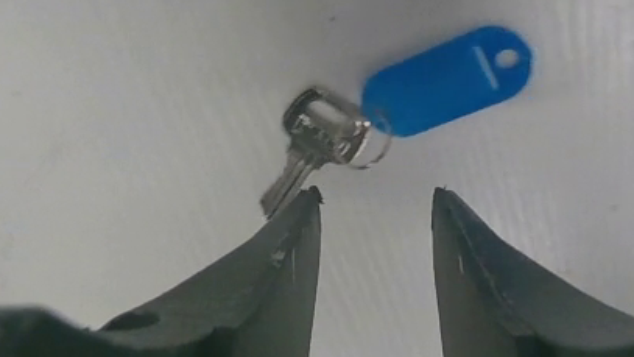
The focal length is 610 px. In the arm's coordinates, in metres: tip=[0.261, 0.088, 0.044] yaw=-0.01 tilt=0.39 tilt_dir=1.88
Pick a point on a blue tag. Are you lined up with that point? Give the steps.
Blue tag: at (463, 75)
Spot straight below the gripper: (389, 136)
Offset right in the image: about 0.020 m
Offset up in the image: about 0.021 m
Image right, in the arm's axes = (cos(yaw), sin(yaw)) = (cos(-0.01), sin(-0.01)) = (1.000, -0.010)
Image up, in the arm's axes = (-sin(yaw), cos(yaw)) = (0.010, 1.000)
Move = offset right * image right + offset up * image up = 0.020 * (1.000, -0.010) + 0.021 * (0.010, 1.000) = (0.020, 0.021) m
New position = tip + move = (0.261, 0.088) + (0.020, 0.021) = (0.281, 0.109) m
Distance to move = sqrt(0.020^2 + 0.021^2) = 0.029 m
Lined up (within 0.02 m)? 0.029 >= 0.02, so no
